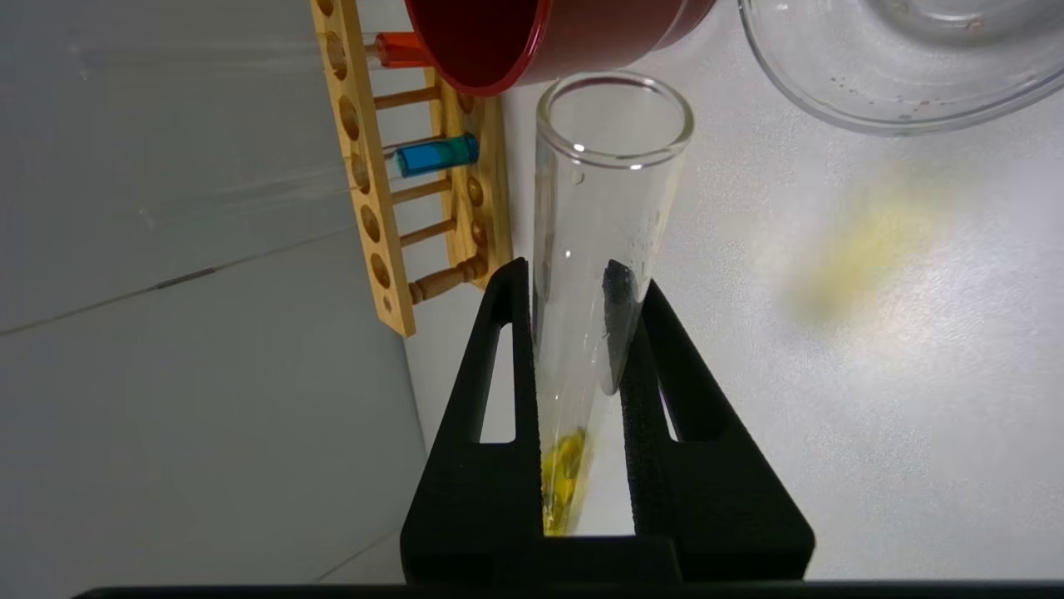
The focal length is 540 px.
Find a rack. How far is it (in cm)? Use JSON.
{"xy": [470, 185], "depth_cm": 35.6}
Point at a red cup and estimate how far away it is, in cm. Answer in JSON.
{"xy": [500, 44], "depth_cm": 19.9}
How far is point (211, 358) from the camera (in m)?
0.49
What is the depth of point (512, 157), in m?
0.33
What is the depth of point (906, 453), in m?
0.20
